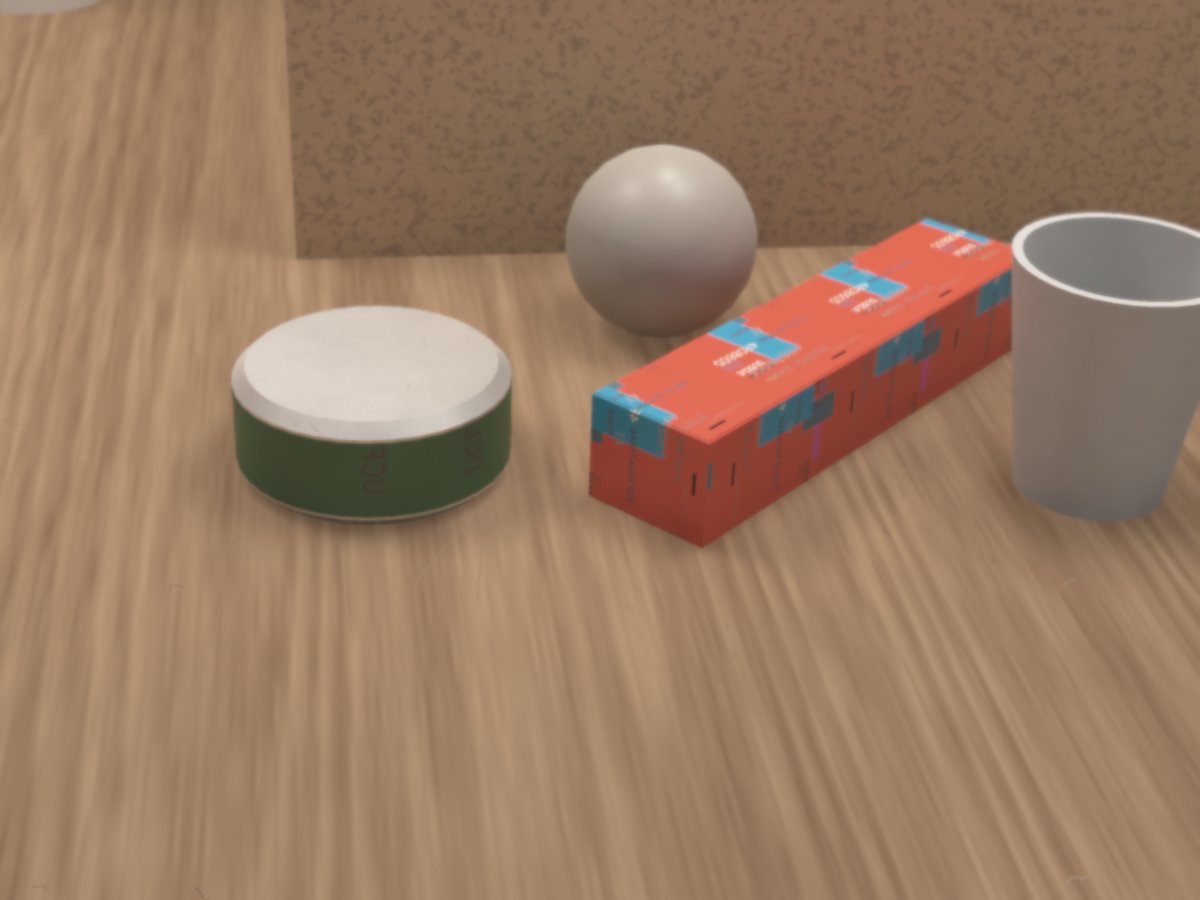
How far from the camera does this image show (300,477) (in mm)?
586

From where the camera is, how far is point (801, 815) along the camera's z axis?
48.5cm

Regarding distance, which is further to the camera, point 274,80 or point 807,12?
point 274,80

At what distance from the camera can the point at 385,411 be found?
58.3 cm

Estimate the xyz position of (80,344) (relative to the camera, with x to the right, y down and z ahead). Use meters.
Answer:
(-0.179, -0.036, 0.691)

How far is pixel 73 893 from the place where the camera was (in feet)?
1.488

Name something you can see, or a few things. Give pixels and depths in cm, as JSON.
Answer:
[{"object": "can", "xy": [372, 414], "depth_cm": 58.1}, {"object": "box", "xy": [799, 381], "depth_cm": 60.4}]

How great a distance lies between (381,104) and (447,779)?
12.55 inches

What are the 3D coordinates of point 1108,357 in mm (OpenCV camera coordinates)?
(146, -27, 575)

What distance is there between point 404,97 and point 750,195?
0.452 ft

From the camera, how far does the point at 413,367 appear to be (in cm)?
60.7

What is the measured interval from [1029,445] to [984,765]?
0.451 feet

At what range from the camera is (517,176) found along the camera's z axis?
0.753 meters

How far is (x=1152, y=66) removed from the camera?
0.764 meters

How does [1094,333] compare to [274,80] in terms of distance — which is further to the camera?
[274,80]

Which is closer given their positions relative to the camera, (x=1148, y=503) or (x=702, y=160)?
(x=1148, y=503)

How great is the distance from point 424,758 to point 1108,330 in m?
0.230

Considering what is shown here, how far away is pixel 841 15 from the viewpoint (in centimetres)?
73.8
